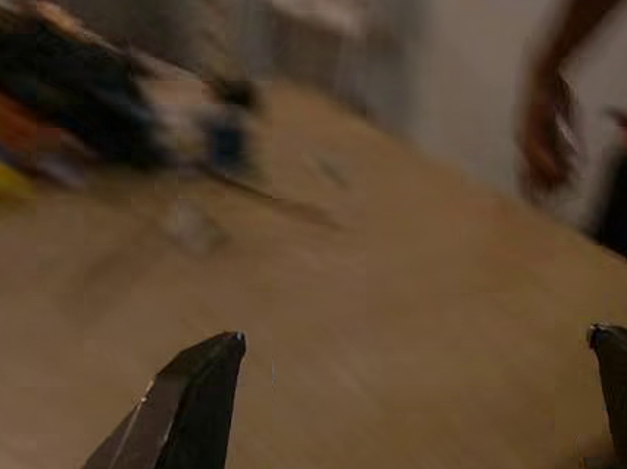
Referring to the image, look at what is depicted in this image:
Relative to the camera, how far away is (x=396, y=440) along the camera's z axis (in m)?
0.312

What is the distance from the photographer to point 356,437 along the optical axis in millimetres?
311

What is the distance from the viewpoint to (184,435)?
0.261 feet

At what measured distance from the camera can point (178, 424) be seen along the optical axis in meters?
0.079

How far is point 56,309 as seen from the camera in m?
0.380

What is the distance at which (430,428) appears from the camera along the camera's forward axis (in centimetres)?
32.0

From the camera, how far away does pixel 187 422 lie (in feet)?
0.266

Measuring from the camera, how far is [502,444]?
316 millimetres

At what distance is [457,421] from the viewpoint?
0.327m
